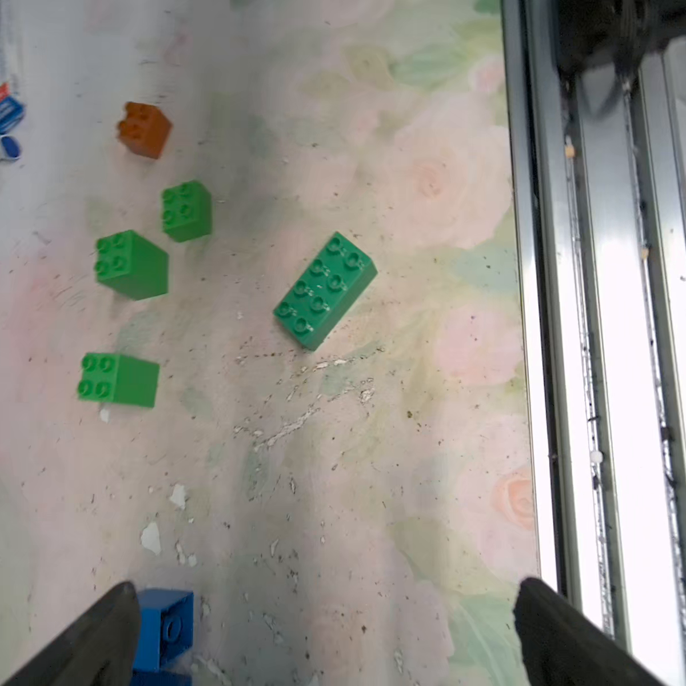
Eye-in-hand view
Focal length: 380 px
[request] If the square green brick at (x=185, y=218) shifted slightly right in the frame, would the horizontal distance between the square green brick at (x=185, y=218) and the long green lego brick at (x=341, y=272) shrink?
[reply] Yes
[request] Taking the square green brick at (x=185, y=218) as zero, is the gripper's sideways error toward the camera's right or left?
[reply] Right
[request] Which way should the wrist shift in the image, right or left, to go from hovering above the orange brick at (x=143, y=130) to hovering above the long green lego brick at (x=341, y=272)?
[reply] Right
